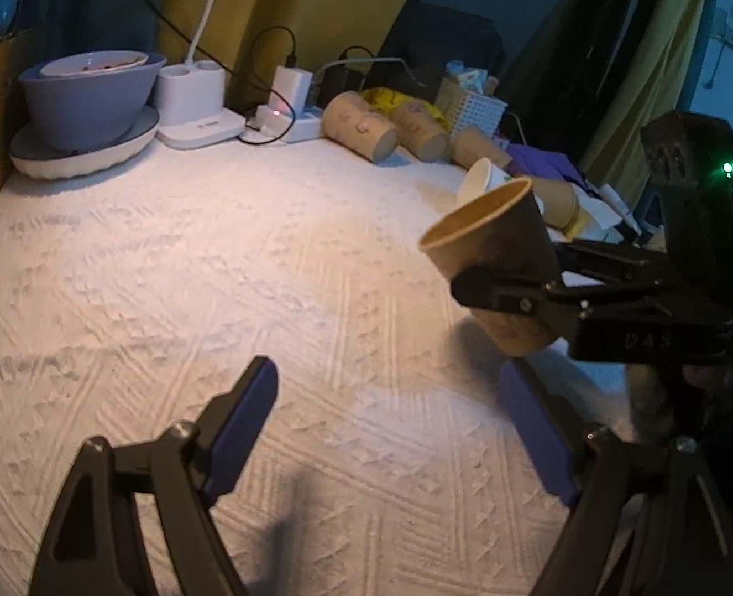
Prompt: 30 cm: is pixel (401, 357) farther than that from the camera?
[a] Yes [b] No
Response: [b]

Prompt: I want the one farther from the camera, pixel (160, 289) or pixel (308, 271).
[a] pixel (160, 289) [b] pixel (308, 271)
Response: [b]

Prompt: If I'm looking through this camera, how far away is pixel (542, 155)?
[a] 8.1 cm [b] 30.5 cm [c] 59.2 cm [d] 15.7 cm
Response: [c]

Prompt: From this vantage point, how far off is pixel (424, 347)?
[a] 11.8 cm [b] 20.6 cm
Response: [b]

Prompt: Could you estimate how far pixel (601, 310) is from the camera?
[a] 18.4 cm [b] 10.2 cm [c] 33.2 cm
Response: [b]

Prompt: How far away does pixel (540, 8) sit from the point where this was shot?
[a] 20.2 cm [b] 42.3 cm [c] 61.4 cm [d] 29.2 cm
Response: [c]

